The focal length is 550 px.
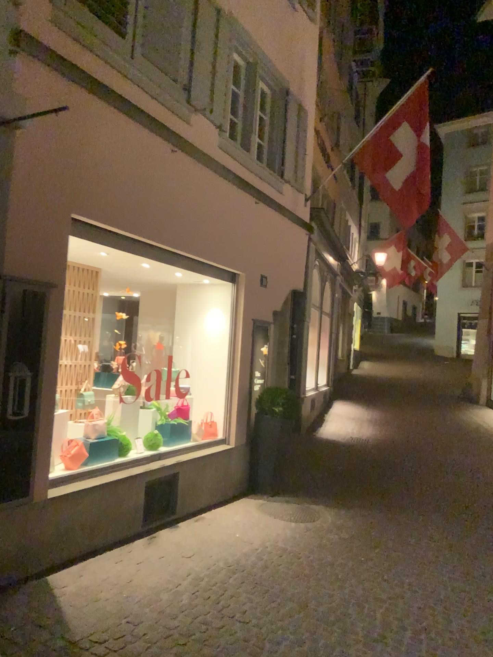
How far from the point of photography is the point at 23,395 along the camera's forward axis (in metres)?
3.77

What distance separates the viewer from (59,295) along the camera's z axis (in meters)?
4.03

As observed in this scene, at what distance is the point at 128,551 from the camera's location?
14.9 feet

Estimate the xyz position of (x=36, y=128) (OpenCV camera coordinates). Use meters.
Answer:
(-1.48, -1.36, 3.87)

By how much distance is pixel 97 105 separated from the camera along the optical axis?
4426 mm

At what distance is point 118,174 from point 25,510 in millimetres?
2717

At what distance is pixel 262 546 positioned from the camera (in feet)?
16.2

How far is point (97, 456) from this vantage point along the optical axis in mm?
4961

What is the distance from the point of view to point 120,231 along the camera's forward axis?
4629 mm

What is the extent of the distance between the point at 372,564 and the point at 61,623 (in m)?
2.74

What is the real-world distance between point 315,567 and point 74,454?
2274 mm

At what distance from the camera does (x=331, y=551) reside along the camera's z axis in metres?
4.99

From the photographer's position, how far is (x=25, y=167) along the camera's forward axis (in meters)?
3.77

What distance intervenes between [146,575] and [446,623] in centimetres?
227

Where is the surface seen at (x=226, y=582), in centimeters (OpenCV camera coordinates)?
(-15, 200, 419)

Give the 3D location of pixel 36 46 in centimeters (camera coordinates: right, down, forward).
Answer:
(-145, -190, 378)

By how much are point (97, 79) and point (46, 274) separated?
5.53 ft
